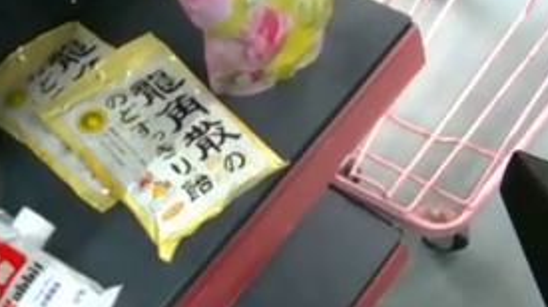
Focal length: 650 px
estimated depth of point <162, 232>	50 cm.
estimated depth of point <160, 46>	60 cm.
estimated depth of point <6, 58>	60 cm.
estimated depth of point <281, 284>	90 cm.
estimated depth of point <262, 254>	55 cm.
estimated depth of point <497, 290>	102 cm.
